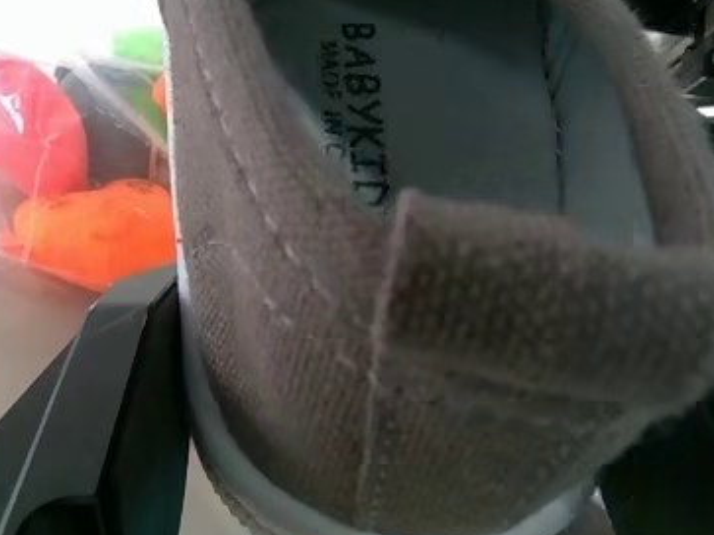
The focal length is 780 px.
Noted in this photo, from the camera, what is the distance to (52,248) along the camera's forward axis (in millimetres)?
342

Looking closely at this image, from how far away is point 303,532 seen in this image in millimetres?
74

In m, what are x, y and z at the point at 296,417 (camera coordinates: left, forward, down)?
(0.005, 0.067, 0.013)

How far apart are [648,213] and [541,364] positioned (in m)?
0.02

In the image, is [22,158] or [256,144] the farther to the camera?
[22,158]

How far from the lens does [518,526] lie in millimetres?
75

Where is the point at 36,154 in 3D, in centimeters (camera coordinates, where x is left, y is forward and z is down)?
(13.7, 32.2, -4.9)

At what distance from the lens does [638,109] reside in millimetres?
67

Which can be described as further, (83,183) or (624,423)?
(83,183)

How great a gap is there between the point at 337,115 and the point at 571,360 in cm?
4.1

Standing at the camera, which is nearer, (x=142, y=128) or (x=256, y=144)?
(x=256, y=144)

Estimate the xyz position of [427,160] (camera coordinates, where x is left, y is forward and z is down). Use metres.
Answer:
(-0.008, 0.085, -0.012)

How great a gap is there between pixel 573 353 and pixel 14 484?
1.78 inches

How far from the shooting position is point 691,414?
72 millimetres

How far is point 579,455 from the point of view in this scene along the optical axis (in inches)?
2.60

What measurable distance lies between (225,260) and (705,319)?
0.04 meters

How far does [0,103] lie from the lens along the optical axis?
0.31 metres

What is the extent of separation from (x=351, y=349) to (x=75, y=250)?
1.010 feet

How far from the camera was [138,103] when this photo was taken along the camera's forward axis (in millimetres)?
345

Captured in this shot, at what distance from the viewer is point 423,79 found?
90 millimetres

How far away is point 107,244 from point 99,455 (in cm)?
29.1
